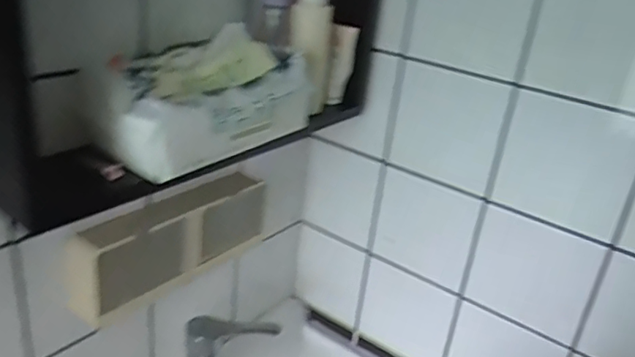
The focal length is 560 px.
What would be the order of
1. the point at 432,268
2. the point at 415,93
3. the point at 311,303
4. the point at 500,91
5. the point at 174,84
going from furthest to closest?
the point at 311,303, the point at 432,268, the point at 415,93, the point at 500,91, the point at 174,84

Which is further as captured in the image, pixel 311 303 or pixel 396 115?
pixel 311 303

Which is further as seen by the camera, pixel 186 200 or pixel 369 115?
pixel 369 115

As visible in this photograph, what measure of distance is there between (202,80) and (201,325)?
1.038 ft

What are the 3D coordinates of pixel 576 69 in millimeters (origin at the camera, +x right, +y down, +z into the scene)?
(395, -167, 853)

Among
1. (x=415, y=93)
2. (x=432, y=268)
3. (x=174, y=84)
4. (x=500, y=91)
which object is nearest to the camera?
(x=174, y=84)

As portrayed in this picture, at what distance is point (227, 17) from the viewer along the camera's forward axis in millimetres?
644

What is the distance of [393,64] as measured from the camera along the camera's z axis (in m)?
0.699

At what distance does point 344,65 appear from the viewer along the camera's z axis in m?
0.695

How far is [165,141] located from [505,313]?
0.500 m

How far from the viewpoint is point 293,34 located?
63.5cm

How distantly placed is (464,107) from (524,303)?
0.262 metres

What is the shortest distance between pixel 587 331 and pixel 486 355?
0.503 ft

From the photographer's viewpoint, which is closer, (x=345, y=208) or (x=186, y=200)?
(x=186, y=200)

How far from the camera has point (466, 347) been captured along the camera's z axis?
2.604ft

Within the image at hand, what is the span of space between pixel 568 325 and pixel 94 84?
1.975 ft

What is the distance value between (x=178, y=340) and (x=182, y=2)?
449 mm

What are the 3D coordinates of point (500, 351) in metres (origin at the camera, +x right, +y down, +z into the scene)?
(0.248, 0.235, 0.761)

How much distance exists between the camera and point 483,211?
69.6cm

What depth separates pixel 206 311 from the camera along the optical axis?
79.8 centimetres

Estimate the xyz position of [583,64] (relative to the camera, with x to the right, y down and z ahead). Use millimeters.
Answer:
(405, -173, 851)

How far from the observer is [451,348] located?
812mm

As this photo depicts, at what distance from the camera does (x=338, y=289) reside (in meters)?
0.898
